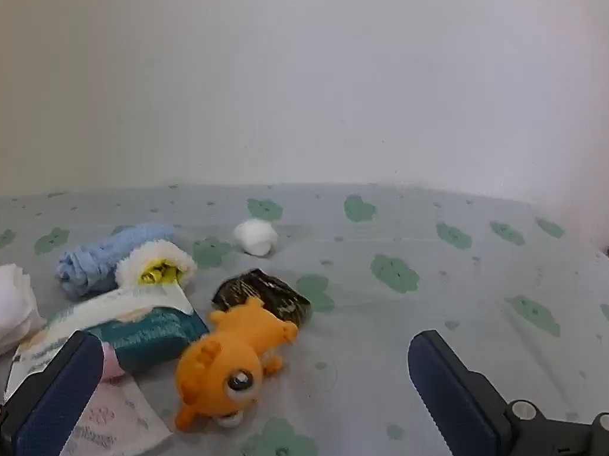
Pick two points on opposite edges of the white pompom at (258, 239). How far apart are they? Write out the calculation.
Real size ≈ 3.9 cm
Opposite edges: (245, 221), (269, 252)
Size in the image = √((269 - 245)² + (252 - 221)²) = 39 px
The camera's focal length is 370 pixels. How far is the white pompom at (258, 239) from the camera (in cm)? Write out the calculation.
Distance from the camera = focal length × real size / size in the image = 370 × 3.9 / 39 = 37.0 cm
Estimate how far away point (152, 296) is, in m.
0.245
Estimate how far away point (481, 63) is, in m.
0.444
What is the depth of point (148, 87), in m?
0.492
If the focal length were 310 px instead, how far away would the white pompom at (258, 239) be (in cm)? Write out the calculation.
Distance from the camera = focal length × real size / size in the image = 310 × 3.9 / 39 = 31.0 cm
